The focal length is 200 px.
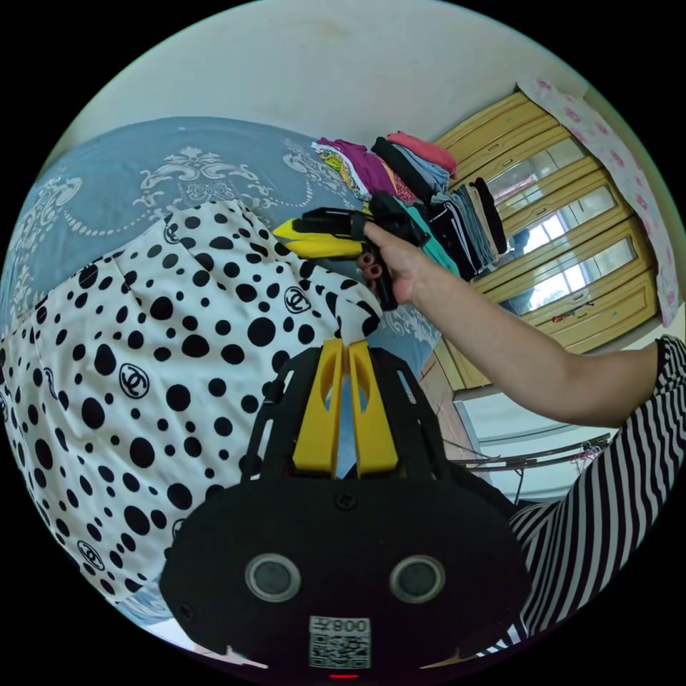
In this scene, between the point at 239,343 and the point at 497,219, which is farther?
the point at 497,219

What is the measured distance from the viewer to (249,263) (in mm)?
241

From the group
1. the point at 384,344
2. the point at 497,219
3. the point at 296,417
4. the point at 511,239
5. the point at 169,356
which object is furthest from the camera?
the point at 511,239

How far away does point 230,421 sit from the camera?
0.198 m

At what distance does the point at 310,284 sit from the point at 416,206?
0.949 m

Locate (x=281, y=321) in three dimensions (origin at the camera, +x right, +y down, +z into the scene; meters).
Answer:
(-0.089, -0.038, 0.267)

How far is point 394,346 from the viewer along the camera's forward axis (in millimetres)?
436

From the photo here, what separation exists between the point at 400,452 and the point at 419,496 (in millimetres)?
19

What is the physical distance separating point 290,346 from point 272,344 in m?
0.025

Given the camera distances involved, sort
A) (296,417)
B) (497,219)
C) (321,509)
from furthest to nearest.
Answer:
1. (497,219)
2. (296,417)
3. (321,509)

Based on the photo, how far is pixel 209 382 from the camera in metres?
0.194

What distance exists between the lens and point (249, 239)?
259 millimetres

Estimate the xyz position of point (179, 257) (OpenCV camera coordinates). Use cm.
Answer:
(-21.0, -11.4, 18.3)

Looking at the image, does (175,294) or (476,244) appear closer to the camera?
(175,294)

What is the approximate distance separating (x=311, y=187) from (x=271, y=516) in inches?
26.74

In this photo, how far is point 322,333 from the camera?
28.1cm

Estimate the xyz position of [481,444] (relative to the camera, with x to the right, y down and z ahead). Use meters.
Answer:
(1.466, 1.039, 1.745)

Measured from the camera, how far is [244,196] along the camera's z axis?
0.314m

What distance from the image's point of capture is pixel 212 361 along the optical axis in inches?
8.02

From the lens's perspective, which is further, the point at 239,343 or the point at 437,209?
the point at 437,209

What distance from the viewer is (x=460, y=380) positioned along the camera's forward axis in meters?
1.838

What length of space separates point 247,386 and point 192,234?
22.2 cm

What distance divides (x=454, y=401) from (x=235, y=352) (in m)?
2.073
